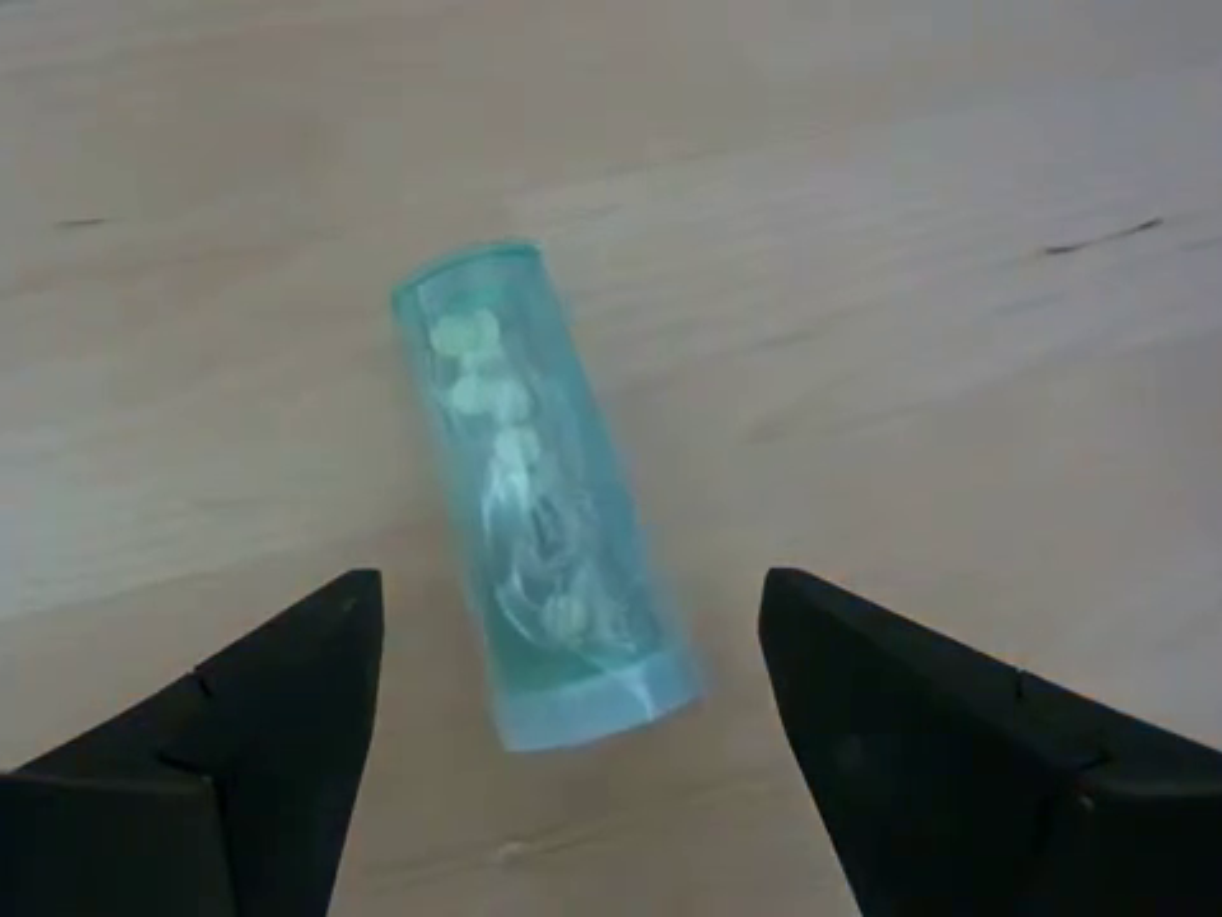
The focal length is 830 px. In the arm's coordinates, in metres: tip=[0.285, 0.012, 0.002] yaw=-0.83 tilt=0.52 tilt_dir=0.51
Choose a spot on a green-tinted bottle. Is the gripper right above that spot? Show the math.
Green-tinted bottle: pixel (543, 497)
Spot straight below the gripper: (564, 609)
Error right in the picture ≈ -0.003 m
Error up in the picture ≈ 0.015 m
Picture right, in the arm's axes = (cos(yaw), sin(yaw)) = (cos(-0.83), sin(-0.83)) = (0.675, -0.738)
Picture up, in the arm's axes = (-sin(yaw), cos(yaw)) = (0.738, 0.675)
Move = error right × picture right + error up × picture up = -0.003 × (0.675, -0.738) + 0.015 × (0.738, 0.675) = (0.009, 0.012) m
Goal = tip + move = (0.285, 0.012) + (0.009, 0.012) = (0.294, 0.024) m
Length of the move = √(0.009² + 0.012²) = 0.015 m
Lined up (within 0.02 m)? 0.015 < 0.02, so yes
